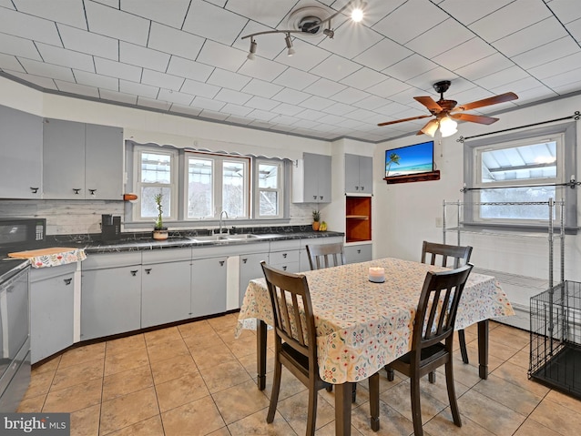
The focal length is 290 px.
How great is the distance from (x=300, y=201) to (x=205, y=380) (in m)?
2.92

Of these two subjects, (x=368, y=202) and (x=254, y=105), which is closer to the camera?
(x=254, y=105)

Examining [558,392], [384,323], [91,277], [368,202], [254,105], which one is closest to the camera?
[384,323]

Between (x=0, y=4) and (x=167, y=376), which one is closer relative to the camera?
(x=0, y=4)

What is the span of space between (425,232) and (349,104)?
2.24 meters

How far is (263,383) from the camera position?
2118 mm

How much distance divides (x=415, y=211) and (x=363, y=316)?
3.33m

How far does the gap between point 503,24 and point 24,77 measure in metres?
3.78

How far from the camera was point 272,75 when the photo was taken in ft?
8.32

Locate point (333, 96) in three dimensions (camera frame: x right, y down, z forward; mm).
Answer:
(450, -1259, 3007)

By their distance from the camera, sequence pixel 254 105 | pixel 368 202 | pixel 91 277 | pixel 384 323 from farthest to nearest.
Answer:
pixel 368 202, pixel 254 105, pixel 91 277, pixel 384 323

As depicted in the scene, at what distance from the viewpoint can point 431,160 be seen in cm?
410

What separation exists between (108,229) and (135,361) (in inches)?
59.4

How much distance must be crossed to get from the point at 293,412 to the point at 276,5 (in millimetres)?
2488

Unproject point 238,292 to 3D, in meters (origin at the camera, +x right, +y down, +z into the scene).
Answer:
(-0.65, 0.93, 3.61)

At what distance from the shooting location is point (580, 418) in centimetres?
182

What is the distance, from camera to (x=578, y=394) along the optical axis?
201 cm

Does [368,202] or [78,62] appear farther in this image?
[368,202]

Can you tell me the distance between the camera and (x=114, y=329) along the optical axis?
2.87m

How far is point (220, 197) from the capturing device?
4.17 meters

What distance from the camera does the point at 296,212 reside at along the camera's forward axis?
4.86 meters

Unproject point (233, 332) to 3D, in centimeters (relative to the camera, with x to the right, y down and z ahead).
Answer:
(-60, 121, 306)

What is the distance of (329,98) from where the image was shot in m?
3.06
